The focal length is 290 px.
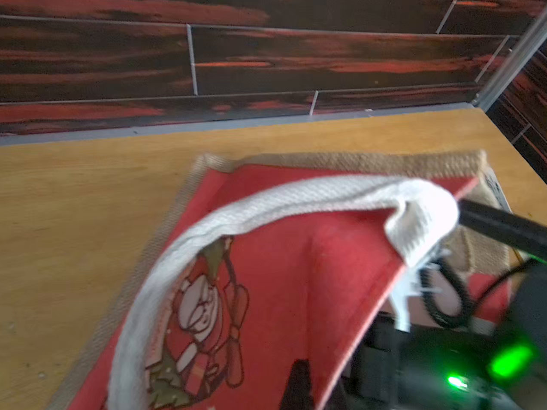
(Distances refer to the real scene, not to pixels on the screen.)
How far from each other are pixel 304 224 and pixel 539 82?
0.804 m

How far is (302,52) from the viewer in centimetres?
47.6

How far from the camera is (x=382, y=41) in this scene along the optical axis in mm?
496

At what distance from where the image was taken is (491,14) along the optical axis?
506 mm

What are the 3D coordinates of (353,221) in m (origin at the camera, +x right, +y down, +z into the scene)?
(0.029, 0.006, 0.100)

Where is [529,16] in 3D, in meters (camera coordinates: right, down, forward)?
(0.520, -0.359, 0.533)

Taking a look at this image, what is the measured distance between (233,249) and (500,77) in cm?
82.1

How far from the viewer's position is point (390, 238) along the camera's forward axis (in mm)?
87

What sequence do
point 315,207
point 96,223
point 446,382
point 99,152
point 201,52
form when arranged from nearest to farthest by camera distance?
1. point 315,207
2. point 446,382
3. point 96,223
4. point 201,52
5. point 99,152

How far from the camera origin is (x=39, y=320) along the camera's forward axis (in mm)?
343

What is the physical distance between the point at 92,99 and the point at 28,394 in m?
0.351

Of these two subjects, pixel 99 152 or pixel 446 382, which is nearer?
pixel 446 382

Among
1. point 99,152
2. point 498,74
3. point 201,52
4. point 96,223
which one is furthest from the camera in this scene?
point 498,74

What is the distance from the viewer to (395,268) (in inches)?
3.11

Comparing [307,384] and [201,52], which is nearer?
[307,384]

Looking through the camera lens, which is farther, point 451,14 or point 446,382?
point 451,14

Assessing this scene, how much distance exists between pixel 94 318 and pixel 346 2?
51.2 cm

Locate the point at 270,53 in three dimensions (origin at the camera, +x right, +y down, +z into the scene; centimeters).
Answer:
(-0.2, -22.3, 46.3)

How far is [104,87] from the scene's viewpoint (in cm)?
45.0

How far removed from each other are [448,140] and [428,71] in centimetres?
14.3

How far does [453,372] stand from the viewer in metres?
0.154

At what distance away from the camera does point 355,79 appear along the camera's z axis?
0.550 m

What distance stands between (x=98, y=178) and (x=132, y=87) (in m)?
0.134
